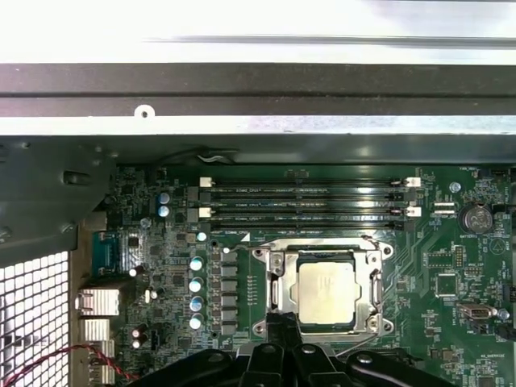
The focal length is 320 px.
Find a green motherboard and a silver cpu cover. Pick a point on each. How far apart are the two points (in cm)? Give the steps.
Green motherboard: pixel (187, 225), depth ≈ 23.0 cm
Silver cpu cover: pixel (325, 280), depth ≈ 22.4 cm
Gap in the image plane ≈ 10.5 cm
Depth gap = 23.0 − 22.4 = 0.6 cm
Straight-line distance = √(gap in the image plane² + depth gap²) = √(10.5² + 0.6²) = 10.5 cm
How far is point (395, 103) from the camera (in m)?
0.08
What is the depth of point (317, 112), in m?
0.08
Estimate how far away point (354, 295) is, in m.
0.23
